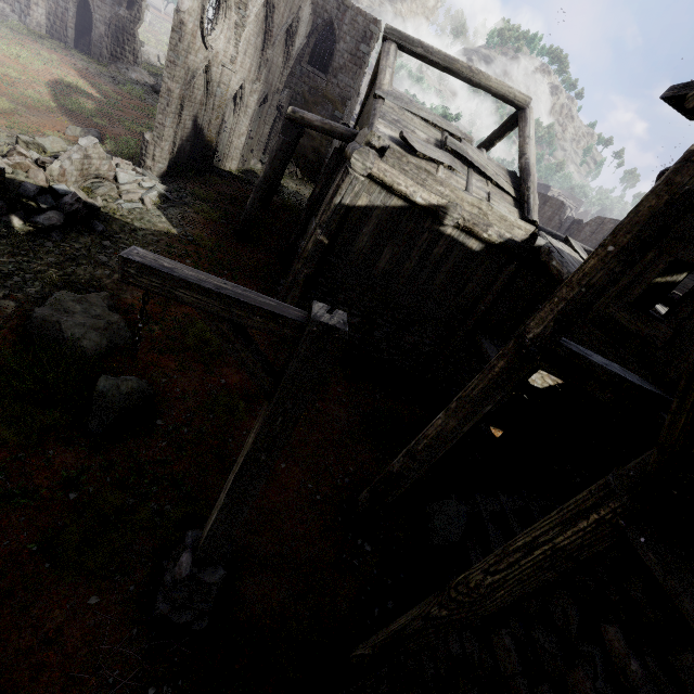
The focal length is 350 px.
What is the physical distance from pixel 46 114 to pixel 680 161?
22.7 metres

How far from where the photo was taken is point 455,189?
27.9 feet

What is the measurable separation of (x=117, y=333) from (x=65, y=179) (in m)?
6.50

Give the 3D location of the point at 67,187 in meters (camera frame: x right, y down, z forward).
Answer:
(-8.37, -4.79, 10.40)

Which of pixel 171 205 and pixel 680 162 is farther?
pixel 171 205

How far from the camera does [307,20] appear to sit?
21422 mm

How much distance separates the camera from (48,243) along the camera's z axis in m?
8.45

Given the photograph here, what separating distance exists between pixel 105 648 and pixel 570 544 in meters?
5.22

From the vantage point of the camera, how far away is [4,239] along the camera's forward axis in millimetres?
7988

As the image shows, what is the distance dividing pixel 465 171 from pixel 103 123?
61.5ft

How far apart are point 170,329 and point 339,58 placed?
1019 inches

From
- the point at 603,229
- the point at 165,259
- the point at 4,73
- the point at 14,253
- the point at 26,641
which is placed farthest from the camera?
the point at 603,229

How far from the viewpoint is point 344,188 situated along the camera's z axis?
26.7 ft

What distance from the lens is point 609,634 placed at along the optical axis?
2238 millimetres

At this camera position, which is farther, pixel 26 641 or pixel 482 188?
pixel 482 188

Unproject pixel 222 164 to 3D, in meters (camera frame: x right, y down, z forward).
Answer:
(-7.19, -10.58, 20.09)

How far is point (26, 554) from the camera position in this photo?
14.3 ft

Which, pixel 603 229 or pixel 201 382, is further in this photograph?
pixel 603 229

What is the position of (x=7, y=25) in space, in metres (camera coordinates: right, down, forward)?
(-22.18, -20.98, 22.64)

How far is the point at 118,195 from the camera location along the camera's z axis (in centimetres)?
1146

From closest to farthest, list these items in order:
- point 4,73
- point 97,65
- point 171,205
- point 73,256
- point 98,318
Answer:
point 98,318, point 73,256, point 171,205, point 4,73, point 97,65

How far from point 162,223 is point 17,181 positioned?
137 inches

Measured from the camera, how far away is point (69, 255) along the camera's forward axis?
27.9 feet
